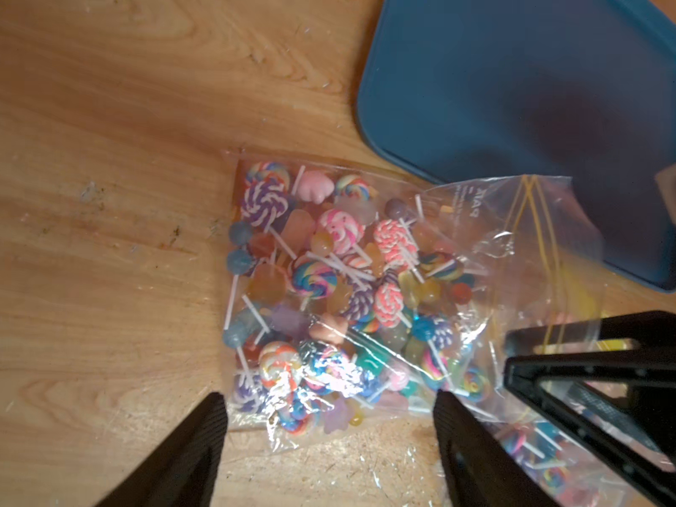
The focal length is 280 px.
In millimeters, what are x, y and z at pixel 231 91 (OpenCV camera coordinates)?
(-69, -97, 177)

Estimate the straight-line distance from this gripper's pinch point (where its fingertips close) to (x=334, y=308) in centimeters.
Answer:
7.9

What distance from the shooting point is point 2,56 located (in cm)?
14.0

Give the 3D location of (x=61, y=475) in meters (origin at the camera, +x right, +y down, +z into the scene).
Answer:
(-0.144, 0.108, 0.145)

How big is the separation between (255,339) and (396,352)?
0.286 ft

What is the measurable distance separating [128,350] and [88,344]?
19mm

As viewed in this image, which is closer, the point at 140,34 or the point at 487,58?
the point at 140,34

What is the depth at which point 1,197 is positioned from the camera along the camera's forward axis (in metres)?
0.139

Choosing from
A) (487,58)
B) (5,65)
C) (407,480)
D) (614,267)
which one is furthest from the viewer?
(614,267)

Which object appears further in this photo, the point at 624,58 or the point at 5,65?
the point at 624,58

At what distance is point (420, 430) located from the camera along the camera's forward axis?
0.702 ft

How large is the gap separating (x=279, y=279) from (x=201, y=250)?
0.051 metres

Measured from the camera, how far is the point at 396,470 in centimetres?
20.6

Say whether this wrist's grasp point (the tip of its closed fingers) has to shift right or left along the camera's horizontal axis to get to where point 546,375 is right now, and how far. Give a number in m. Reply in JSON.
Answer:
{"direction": "right", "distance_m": 0.106}

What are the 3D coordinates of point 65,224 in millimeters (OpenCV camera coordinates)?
(-148, -15, 148)

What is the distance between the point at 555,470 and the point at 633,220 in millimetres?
241

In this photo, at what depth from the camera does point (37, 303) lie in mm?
143

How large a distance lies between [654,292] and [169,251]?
1.484 feet

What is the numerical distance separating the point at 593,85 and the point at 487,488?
0.369m

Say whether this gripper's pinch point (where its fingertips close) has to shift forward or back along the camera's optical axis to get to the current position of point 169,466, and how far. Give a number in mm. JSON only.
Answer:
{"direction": "back", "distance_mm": 32}

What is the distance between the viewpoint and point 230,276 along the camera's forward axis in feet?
0.575

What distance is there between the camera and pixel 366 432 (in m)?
0.201

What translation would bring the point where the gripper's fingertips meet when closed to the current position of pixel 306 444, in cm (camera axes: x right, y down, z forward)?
(-1.7, 6.8, 9.1)

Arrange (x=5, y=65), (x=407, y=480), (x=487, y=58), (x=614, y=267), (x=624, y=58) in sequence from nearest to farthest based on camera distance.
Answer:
1. (x=5, y=65)
2. (x=407, y=480)
3. (x=487, y=58)
4. (x=614, y=267)
5. (x=624, y=58)

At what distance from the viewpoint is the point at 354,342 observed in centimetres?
17.5

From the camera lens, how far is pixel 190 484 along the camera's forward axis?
7.7cm

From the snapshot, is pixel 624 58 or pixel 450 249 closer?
pixel 450 249
